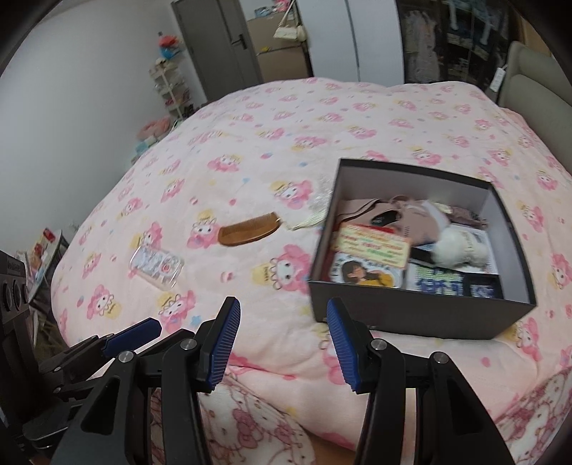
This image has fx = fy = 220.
Query: If the column index for the wooden comb were accidentally copied from the white fluffy toy, would it be too small or too large, with columns numbered left to right?
Result: too large
Query: Between the claim that the wooden comb is further left than the white fluffy toy and the claim that the white fluffy toy is further left than the wooden comb, which is mistaken, the first claim or the second claim?
Result: the second claim
Query: Ignoring the half of the frame that the part of the black box at (421, 311) is in, which half remains to look at, left or right?
Result: left
Query: If this photo were flipped horizontally, which side would the black box at (421, 311) be on, right or left?
Result: left
Query: Cutting a taut straight cable from the camera to each object, which object, the wooden comb or the white fluffy toy, gets the shorter cable?
Result: the white fluffy toy
